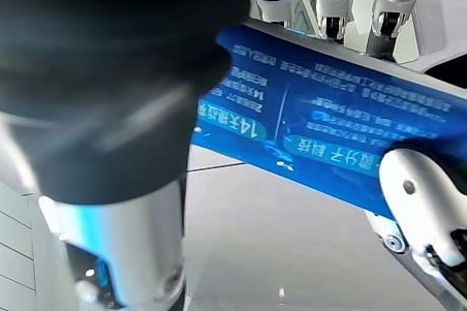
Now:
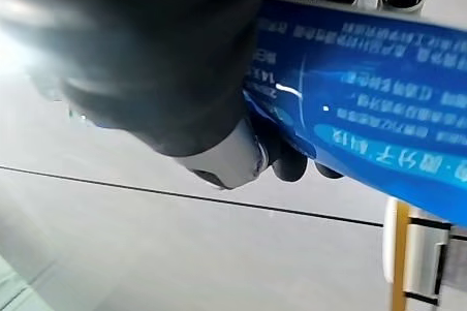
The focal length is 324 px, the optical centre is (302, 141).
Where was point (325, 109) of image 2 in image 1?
moved
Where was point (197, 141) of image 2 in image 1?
on the gripper
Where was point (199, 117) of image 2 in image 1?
on the gripper
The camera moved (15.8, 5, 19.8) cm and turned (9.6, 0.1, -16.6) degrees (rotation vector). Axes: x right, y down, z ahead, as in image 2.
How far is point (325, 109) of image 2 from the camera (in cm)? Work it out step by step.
Match in image 1: it moved, so can't triangulate
Estimated depth ≈ 8.5 cm
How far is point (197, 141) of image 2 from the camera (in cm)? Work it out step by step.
Match in image 1: it moves with the camera, so can't triangulate
Estimated depth ≈ 7.6 cm
